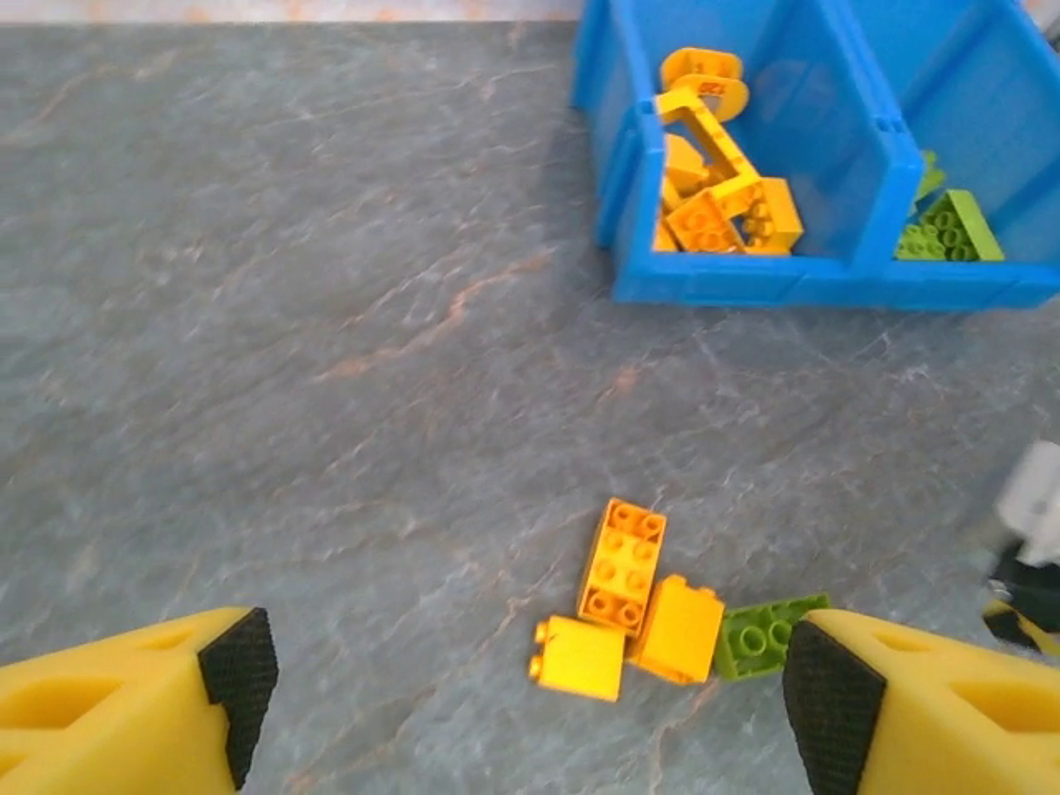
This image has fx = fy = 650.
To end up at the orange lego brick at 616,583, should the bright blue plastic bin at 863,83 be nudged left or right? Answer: left
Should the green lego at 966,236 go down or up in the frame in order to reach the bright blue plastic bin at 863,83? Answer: up
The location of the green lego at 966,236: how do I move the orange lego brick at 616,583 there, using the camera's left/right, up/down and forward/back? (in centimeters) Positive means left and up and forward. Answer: -26.9, 20.9, 13.4
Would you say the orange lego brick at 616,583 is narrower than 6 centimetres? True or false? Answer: True.
